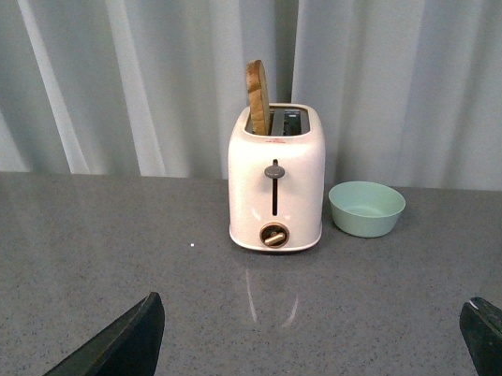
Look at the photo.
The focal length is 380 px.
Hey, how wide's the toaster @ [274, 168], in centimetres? 12.1 centimetres
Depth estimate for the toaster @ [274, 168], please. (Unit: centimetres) 43.7 centimetres
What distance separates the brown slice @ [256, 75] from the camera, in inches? 19.0 inches
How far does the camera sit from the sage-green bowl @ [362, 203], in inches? 25.7 inches
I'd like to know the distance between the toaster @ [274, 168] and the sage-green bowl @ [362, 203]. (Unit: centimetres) 26.5 centimetres
